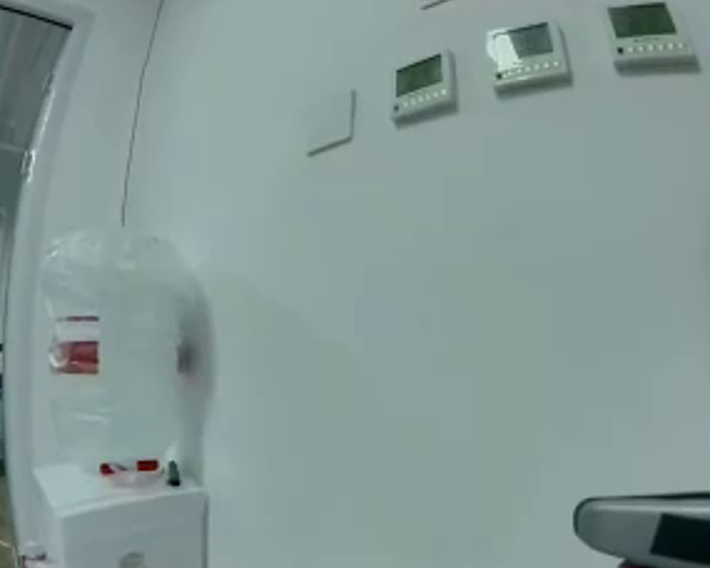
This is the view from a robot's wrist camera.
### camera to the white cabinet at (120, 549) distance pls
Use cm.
Roughly 44.8 centimetres from the viewpoint.

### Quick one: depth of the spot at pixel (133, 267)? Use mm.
Estimated at 573 millimetres.

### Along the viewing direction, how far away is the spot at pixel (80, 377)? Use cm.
It's 52.0 centimetres away.

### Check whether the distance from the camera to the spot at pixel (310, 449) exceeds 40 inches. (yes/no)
no

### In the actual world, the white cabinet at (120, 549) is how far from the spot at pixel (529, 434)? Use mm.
Looks like 649 millimetres.

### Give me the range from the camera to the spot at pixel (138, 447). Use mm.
Roughly 546 millimetres.

